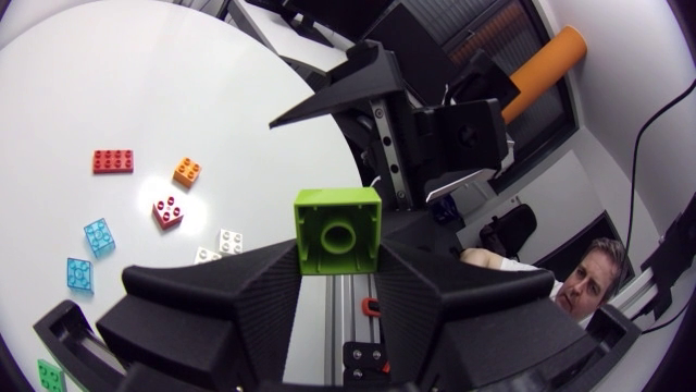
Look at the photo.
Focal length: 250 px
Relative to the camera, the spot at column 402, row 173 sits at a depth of 16.8 centimetres.
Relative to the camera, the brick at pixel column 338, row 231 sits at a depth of 10.5 centimetres.
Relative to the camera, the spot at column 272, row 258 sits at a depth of 7.0 centimetres.
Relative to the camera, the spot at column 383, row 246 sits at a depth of 8.7 centimetres.
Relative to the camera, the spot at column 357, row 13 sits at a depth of 118.9 centimetres.
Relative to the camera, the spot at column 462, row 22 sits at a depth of 186.6 centimetres.
